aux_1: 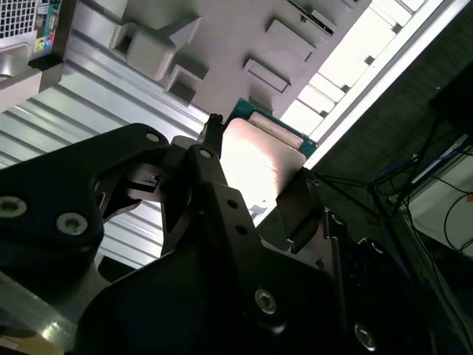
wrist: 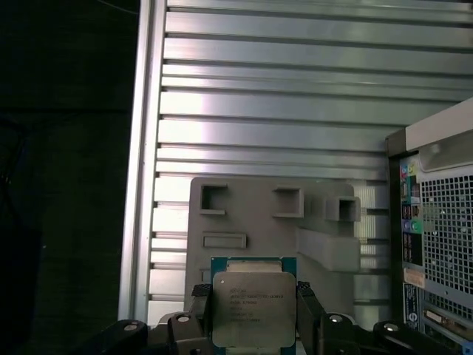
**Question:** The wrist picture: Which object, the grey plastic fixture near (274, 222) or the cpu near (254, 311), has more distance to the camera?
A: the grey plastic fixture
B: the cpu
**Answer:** A

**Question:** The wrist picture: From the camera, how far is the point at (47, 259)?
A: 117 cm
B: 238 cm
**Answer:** A

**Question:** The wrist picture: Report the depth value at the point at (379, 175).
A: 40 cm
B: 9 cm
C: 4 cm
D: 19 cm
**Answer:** A

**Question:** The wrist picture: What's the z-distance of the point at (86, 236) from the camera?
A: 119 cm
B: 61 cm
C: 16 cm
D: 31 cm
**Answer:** A

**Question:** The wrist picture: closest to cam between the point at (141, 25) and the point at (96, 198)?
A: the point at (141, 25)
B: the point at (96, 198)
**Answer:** A

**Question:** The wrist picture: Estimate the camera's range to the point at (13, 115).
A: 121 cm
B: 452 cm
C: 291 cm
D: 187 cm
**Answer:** A

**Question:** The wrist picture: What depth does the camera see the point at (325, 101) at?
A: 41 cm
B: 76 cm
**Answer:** A

